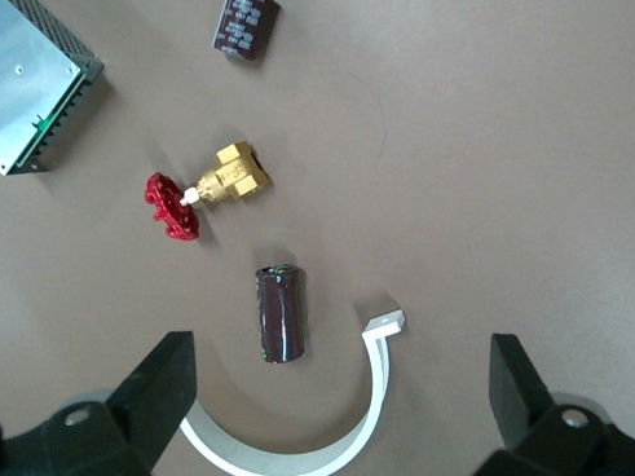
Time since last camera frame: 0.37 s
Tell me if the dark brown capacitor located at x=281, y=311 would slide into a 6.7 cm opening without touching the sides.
Yes.
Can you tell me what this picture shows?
It shows a few hardware and electronic parts spread out on a plain greyish-brown surface, with a black gripper's jaws at the bottom.
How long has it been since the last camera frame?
It has been 0.37 s since the last camera frame.
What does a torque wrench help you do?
It helps you tighten a bolt or nut to a specific torque.
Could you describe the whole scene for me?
A brass valve with a red handwheel, two dark cylindrical parts that look like capacitors, and a white curved piece lie on a plain greyish-brown surface. Part of a metal box with a green circuit board edge shows in the upper left corner. Two black gripper jaws reach in from the bottom corners.
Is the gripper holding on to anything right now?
No, its black jaws are open with nothing gripped between them.
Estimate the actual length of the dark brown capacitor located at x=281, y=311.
around 6.4 cm
